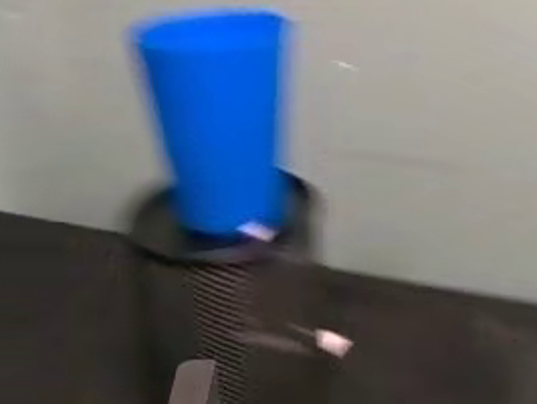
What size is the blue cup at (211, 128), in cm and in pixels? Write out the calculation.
Actual size ≈ 9.5 cm
Opposite edges: (211, 11), (211, 235)
Size in pixels = 235 - 11 = 224 px
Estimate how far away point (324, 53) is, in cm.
73.5
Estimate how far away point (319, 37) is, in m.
0.730
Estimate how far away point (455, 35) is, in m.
0.677
